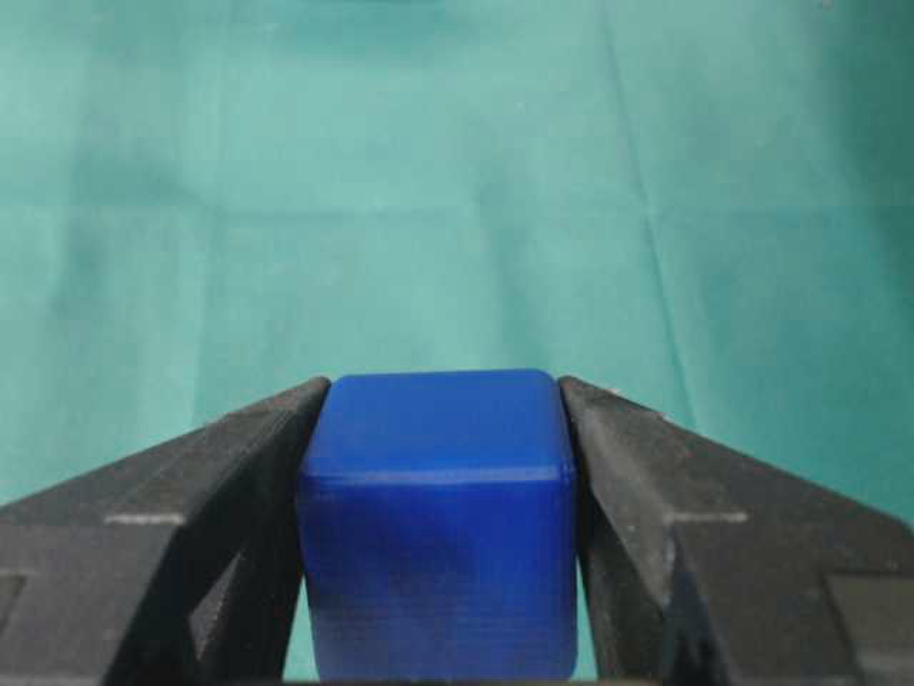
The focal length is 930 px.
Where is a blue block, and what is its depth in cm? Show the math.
Location: (436, 499)
Edges: (299, 526), (573, 524)
Size in pixels = √((573 - 299)² + (526 - 524)²) = 274 px
Real size ≈ 3.7 cm
Distance from the camera = focal length · real size / size in pixels = 930 · 3.7 / 274 = 12.6 cm
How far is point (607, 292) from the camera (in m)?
0.465
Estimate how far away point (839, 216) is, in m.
0.492
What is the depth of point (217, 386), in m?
0.429
